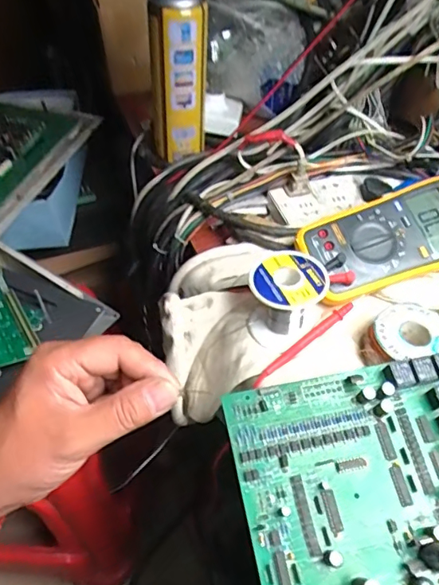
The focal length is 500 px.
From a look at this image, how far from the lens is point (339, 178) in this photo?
1.960 ft

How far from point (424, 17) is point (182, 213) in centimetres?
36.8

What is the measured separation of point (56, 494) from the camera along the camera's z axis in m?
0.82

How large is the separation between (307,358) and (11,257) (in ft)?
1.45

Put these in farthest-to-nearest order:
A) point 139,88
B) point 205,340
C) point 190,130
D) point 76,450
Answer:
point 139,88 → point 190,130 → point 205,340 → point 76,450

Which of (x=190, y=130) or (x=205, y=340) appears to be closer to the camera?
(x=205, y=340)

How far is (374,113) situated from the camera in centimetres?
66.6

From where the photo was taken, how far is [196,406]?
19.59 inches

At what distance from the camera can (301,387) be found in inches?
14.97

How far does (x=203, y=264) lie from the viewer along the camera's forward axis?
1.692 ft

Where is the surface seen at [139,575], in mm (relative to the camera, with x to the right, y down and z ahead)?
(-140, 497, 885)

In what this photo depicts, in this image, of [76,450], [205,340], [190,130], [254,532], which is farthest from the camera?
[190,130]

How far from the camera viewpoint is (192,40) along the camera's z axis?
530mm

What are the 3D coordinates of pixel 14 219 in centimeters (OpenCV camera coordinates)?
(-28.4, -10.2, 69.2)

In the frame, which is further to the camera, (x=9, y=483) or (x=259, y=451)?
(x=259, y=451)

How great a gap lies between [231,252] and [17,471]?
11.77 inches

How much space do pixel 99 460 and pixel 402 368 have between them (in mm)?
606

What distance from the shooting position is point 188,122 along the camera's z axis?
0.60 meters

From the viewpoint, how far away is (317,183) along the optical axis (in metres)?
0.59

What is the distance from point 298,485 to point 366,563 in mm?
63

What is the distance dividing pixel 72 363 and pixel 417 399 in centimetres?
25.7

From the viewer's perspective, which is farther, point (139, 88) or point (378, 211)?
point (139, 88)

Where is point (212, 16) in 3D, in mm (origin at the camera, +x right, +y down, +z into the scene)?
(-9, -330, 593)
